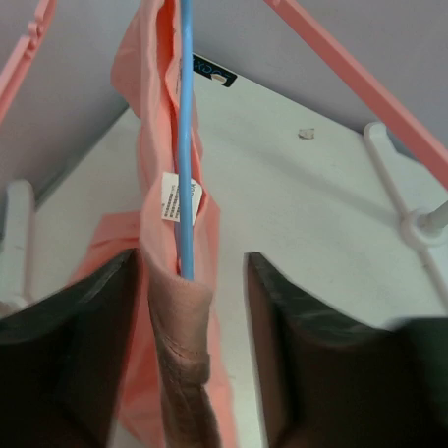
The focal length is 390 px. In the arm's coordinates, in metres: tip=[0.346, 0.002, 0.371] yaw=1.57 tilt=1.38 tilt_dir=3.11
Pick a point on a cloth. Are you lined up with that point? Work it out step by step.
Cloth: pixel (180, 371)
Spot straight below the gripper: (163, 368)
Error right in the image ≈ -0.003 m
Error up in the image ≈ -0.042 m
Image right, in the arm's axes = (cos(yaw), sin(yaw)) = (cos(1.57), sin(1.57)) = (0.001, 1.000)
Image up, in the arm's axes = (-sin(yaw), cos(yaw)) = (-1.000, 0.001)
Move = error right × image right + error up × image up = -0.003 × (0.001, 1.000) + (-0.042) × (-1.000, 0.001) = (0.042, -0.003) m
Target = tip + move = (0.346, 0.002) + (0.042, -0.003) = (0.388, -0.001) m
Length of the move = √(0.042² + (-0.003)²) = 0.042 m
Lined up (within 0.02 m)? 0.042 ≥ 0.02, so no
